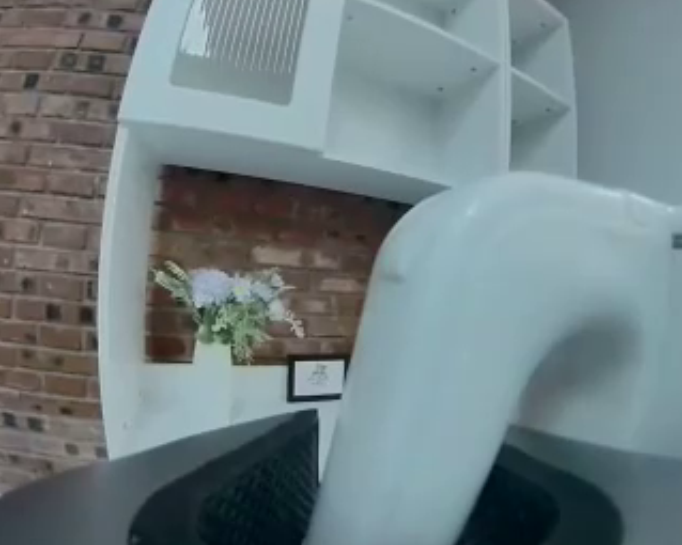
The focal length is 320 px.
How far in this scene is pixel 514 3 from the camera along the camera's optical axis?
2.211 feet

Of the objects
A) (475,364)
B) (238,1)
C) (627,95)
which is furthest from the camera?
(627,95)

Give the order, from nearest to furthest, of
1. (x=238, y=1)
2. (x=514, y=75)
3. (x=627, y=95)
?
1. (x=238, y=1)
2. (x=514, y=75)
3. (x=627, y=95)

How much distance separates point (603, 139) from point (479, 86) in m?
0.67

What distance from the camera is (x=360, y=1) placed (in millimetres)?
485

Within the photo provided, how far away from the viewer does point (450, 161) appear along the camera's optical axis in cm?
78.0

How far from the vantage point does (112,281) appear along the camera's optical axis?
42.6 cm

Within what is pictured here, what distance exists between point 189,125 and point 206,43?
137 millimetres

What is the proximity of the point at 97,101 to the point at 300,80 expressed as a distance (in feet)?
1.83

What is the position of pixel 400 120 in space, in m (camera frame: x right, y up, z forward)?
(0.156, 0.407, 0.797)

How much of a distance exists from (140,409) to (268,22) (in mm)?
761

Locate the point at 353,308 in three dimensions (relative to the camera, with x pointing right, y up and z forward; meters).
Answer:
(0.035, -0.101, 0.887)

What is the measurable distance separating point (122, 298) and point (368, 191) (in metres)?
0.55

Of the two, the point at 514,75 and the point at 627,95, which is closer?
the point at 514,75

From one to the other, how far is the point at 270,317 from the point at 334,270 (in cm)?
30.1

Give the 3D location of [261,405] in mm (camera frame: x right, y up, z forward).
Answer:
(-189, -314, 736)

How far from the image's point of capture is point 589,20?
2.853 feet

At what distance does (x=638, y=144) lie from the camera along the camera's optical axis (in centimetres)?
78.1

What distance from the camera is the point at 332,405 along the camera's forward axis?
2.516 ft

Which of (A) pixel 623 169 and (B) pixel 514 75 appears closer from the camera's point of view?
(B) pixel 514 75

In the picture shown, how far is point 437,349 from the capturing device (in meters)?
0.06

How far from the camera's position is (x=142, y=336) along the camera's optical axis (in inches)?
24.72

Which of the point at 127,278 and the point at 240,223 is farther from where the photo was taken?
the point at 240,223
